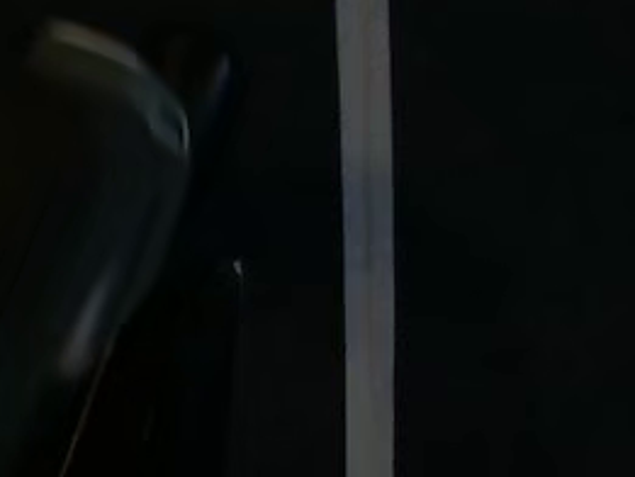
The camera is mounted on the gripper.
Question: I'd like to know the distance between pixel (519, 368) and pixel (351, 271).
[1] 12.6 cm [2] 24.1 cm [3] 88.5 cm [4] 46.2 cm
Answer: [1]

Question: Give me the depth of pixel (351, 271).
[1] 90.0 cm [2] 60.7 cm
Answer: [2]

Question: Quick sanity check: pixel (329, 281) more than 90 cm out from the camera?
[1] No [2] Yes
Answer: [1]

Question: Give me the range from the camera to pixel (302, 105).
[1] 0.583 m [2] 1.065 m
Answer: [1]

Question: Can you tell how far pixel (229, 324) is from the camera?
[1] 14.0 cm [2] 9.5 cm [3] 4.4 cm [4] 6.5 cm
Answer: [2]

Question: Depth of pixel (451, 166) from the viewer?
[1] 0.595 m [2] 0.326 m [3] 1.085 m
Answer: [1]

